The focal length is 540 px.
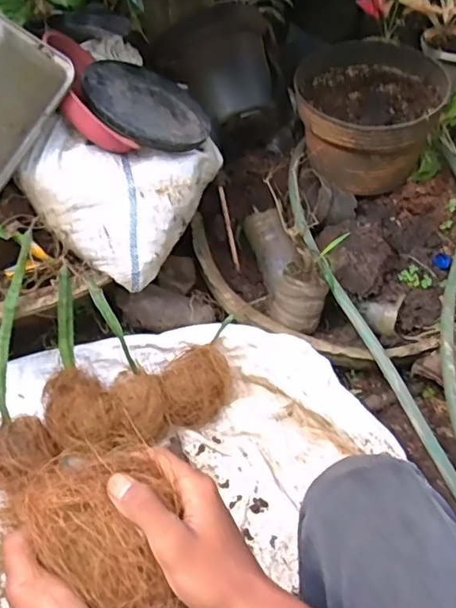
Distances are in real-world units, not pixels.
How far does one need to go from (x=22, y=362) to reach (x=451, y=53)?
1.34 m

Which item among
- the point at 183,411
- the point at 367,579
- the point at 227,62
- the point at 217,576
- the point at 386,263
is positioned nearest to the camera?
the point at 217,576

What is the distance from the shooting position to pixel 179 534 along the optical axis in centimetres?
35.2

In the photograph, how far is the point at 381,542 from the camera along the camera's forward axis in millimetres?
401

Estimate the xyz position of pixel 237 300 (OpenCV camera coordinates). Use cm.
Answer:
(1.6, -0.7, 90.5)

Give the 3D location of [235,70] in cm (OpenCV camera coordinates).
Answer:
(1.4, -44.9, 101.5)

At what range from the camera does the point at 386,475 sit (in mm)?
431

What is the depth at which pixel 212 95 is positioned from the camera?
1.02 metres

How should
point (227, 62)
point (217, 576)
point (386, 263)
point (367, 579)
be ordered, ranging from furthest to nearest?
point (227, 62) > point (386, 263) > point (367, 579) > point (217, 576)

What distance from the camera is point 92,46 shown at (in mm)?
869

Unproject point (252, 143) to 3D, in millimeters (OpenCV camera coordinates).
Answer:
(52, -339, 1122)

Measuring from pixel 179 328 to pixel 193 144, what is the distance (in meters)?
0.30

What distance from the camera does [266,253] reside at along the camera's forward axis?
102.1 cm

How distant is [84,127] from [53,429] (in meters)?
0.42

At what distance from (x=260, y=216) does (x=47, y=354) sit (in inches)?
18.46

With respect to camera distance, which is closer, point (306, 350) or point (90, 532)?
point (90, 532)

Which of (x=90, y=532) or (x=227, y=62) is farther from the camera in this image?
(x=227, y=62)

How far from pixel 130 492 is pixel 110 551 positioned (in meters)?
0.04

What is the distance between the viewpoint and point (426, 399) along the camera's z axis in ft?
2.98

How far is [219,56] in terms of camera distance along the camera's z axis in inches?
39.58

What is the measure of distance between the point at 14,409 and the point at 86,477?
0.51 m

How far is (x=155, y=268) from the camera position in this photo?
0.81 metres

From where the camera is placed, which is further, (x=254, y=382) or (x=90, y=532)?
(x=254, y=382)
